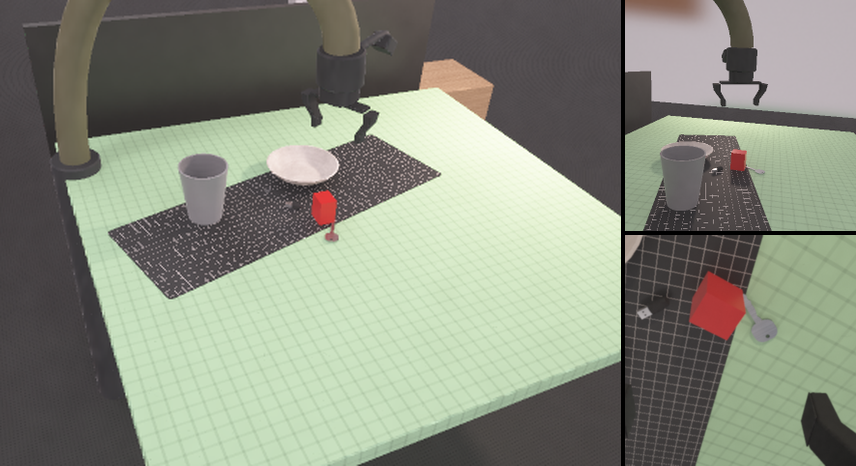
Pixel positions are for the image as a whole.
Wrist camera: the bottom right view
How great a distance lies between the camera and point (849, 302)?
0.307 m

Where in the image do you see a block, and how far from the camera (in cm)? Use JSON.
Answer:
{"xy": [717, 306], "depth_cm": 25.0}

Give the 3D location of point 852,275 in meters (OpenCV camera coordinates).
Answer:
(0.099, -0.066, 0.292)

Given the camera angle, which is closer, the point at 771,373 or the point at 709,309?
the point at 709,309

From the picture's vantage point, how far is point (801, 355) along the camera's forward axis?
13.29 inches

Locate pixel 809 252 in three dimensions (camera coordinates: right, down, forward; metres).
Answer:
(0.058, -0.083, 0.278)

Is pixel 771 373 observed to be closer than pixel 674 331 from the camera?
No

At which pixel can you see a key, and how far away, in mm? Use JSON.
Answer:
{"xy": [760, 323], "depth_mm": 309}

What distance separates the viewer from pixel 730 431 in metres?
0.397

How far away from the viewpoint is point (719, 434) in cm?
39.9

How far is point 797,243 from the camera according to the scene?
0.895ft

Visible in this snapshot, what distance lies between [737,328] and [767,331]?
2.9 cm

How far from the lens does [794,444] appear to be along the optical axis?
41.6 centimetres

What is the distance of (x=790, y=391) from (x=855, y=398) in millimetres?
75

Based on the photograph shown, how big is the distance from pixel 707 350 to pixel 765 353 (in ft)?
0.194

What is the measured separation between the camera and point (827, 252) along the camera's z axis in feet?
0.915

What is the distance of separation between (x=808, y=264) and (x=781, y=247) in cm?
2.9

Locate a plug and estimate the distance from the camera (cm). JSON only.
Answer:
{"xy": [654, 307], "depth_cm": 28.4}

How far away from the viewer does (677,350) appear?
324 mm
